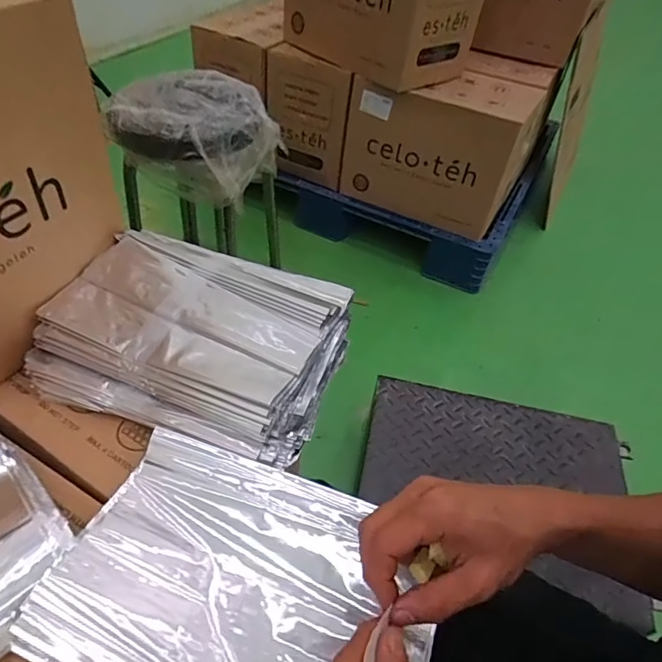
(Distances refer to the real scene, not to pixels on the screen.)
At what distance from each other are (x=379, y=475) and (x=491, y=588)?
65.0cm

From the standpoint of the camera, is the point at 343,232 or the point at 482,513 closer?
the point at 482,513

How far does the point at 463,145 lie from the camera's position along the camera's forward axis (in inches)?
52.11

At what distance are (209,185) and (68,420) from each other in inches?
25.05

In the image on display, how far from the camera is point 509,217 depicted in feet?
5.40

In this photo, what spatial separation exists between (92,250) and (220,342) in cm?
21.0

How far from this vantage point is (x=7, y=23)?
0.39 meters

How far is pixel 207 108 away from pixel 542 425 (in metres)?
0.94

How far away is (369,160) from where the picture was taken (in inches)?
56.95

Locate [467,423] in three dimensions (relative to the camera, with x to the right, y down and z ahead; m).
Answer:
(0.278, 0.191, 1.033)

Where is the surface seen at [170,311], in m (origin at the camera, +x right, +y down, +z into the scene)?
(-0.178, -0.021, 0.550)

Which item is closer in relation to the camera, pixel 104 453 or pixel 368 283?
pixel 104 453

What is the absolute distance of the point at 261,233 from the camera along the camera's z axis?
1.41 m

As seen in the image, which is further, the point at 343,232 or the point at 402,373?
the point at 343,232

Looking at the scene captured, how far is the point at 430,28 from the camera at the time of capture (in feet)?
3.97

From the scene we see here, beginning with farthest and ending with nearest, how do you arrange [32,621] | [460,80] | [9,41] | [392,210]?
1. [392,210]
2. [460,80]
3. [9,41]
4. [32,621]

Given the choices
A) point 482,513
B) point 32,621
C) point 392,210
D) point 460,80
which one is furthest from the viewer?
point 392,210

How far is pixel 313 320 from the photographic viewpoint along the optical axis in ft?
1.75

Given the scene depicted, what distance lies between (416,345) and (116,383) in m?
0.98

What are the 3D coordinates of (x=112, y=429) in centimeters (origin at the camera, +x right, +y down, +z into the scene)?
(-23.3, 10.5, 52.2)

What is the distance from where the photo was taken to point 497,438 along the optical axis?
1.01 meters

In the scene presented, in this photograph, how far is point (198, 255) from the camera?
609 mm

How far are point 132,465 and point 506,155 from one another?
125.4 cm
